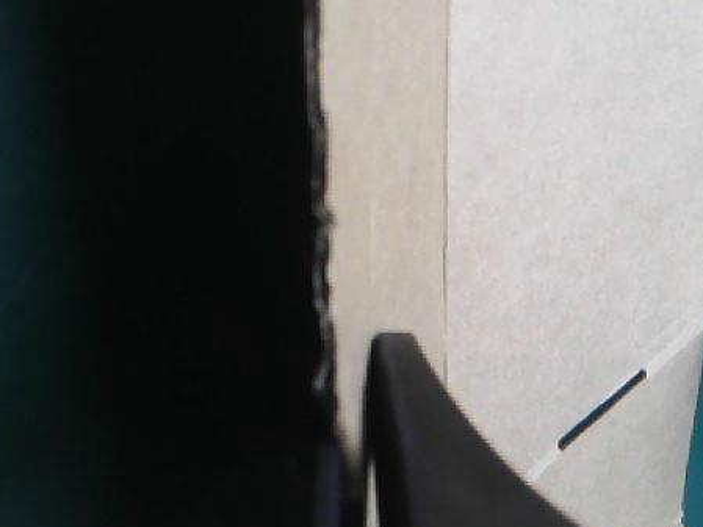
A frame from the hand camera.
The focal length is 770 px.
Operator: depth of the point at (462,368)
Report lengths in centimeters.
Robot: 20.3 centimeters
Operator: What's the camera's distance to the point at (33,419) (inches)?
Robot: 4.6 inches
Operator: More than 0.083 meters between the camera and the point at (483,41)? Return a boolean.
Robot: True
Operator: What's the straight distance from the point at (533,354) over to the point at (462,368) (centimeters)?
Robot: 3.6 centimeters
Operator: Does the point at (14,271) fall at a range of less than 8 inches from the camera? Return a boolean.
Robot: True
